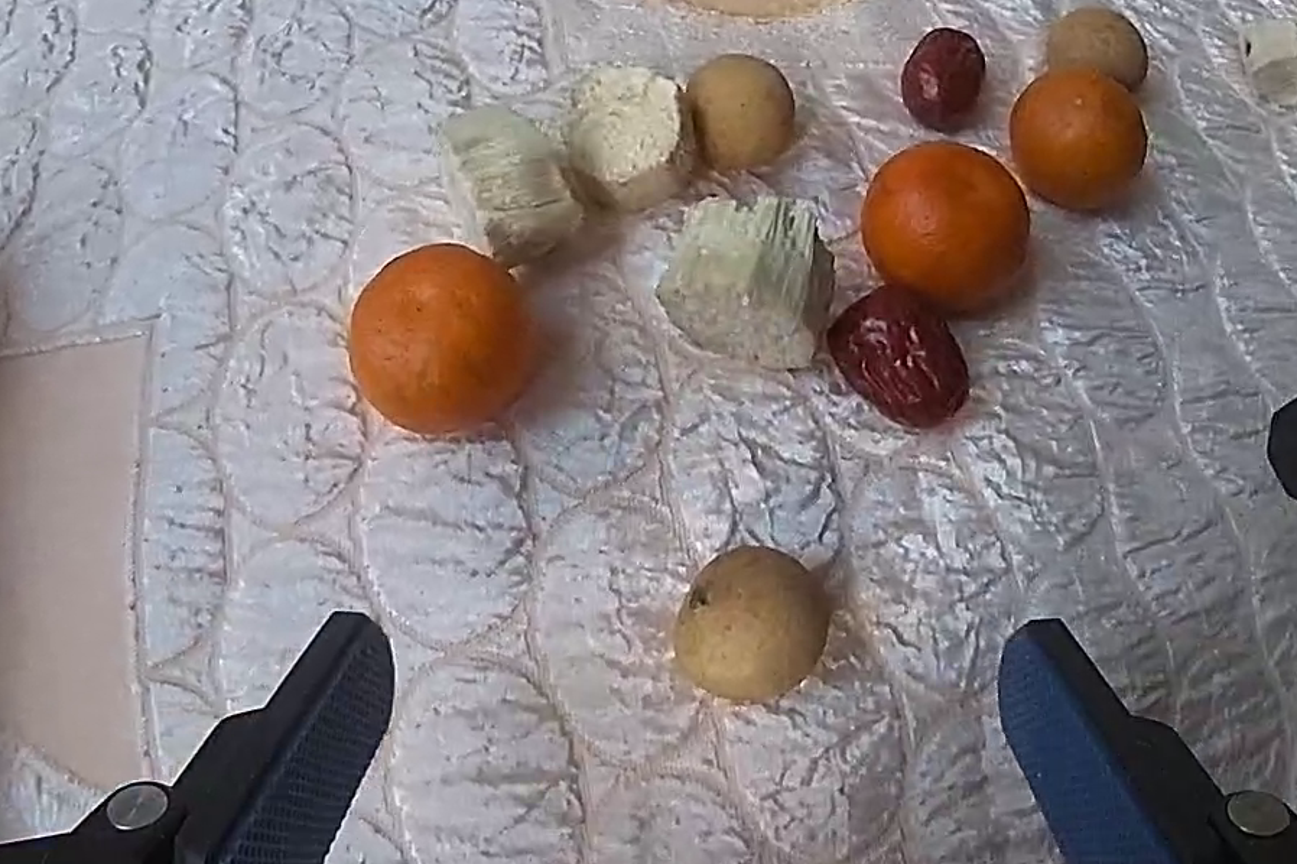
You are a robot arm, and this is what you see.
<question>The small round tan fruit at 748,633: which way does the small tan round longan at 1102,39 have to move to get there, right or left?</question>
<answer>Left</answer>
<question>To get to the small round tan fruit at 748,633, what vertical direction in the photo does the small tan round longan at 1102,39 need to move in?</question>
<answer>Down</answer>
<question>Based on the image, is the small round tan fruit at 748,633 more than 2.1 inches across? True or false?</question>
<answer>False</answer>
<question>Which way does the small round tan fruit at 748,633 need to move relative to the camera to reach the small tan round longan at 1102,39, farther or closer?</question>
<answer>Farther</answer>
